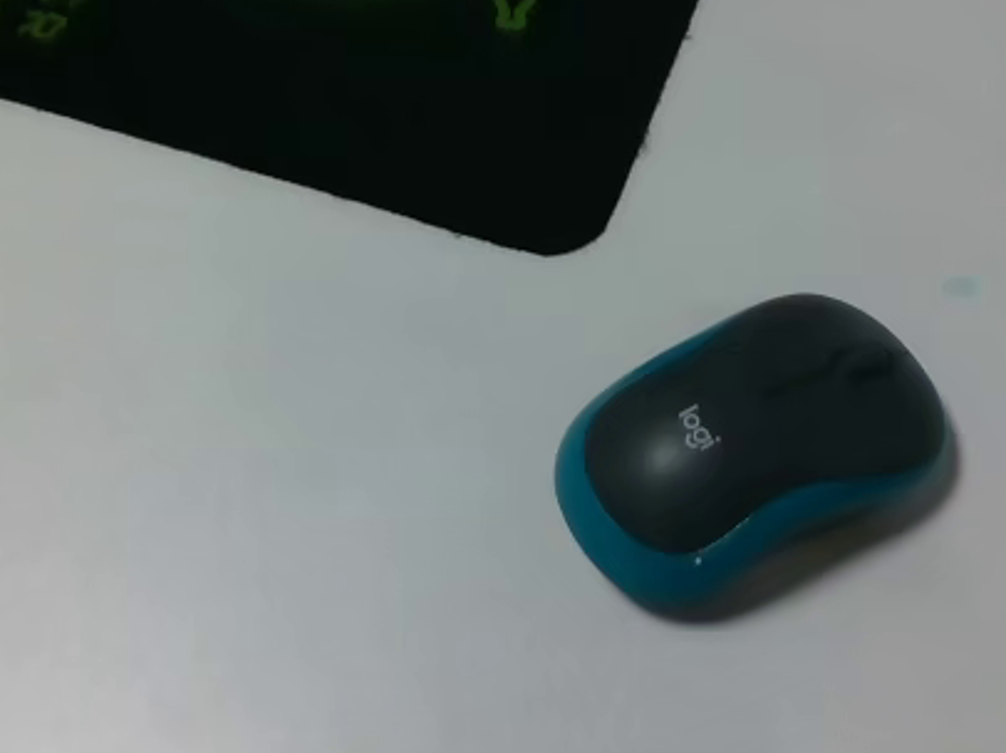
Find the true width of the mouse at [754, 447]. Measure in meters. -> About 0.054 m across.
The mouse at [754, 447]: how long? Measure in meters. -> Probably 0.093 m.
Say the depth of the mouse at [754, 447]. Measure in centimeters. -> It's roughly 33.7 cm from the lens.
